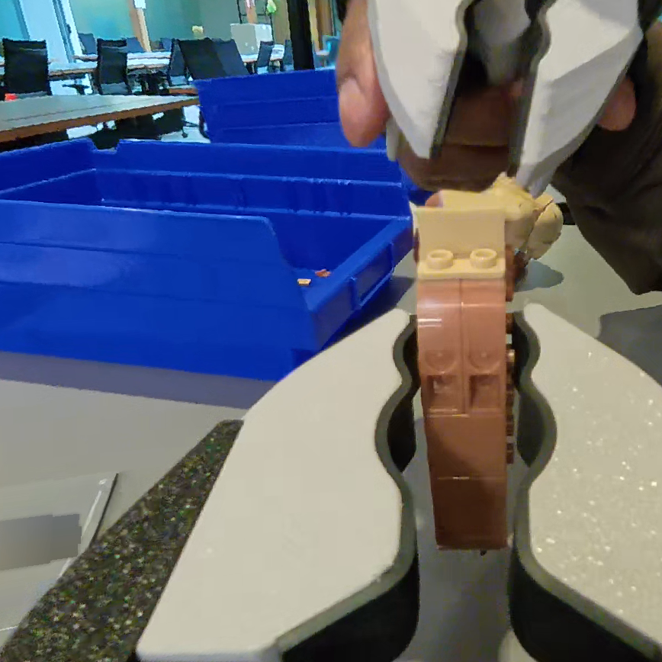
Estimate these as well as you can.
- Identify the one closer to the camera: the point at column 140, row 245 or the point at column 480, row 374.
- The point at column 480, row 374
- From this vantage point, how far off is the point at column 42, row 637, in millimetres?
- 71 millimeters
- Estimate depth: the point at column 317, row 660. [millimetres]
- 67 millimeters
